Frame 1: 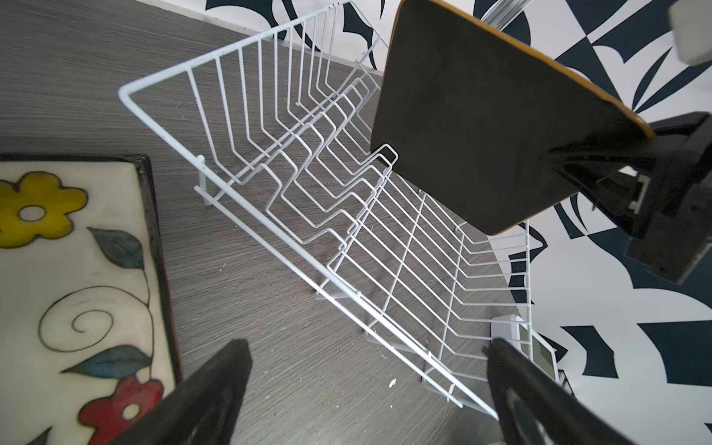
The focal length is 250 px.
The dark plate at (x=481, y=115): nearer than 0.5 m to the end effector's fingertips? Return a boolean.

true

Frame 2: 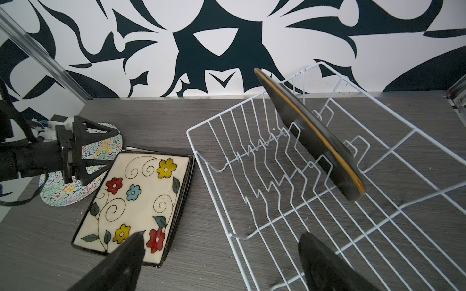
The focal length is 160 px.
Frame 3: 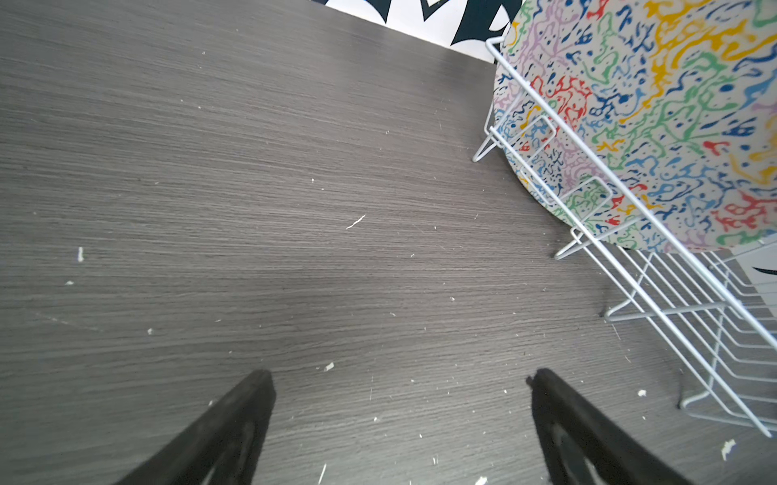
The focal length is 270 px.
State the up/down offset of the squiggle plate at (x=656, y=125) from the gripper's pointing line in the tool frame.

0.059 m up in the wrist view.

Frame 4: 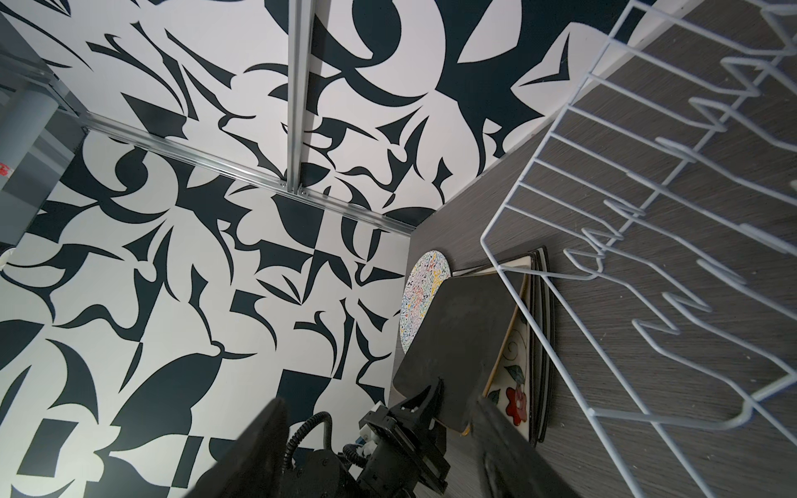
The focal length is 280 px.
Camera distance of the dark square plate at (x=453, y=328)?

The depth is 0.424 m.

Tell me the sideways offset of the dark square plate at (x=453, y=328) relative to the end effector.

About 0.114 m right, I think.

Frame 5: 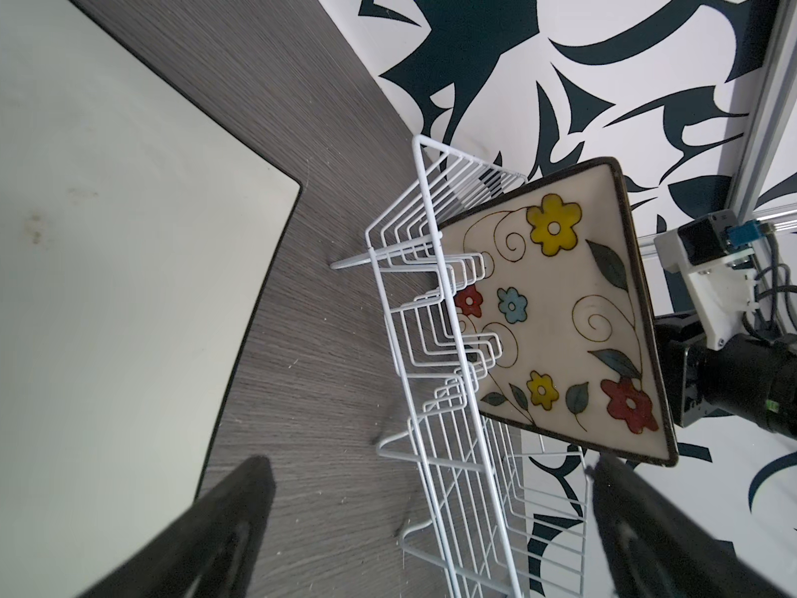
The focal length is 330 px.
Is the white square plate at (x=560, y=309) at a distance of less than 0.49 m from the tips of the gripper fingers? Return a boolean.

true

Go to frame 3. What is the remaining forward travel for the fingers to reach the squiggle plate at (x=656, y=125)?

The squiggle plate at (x=656, y=125): 0.185 m.

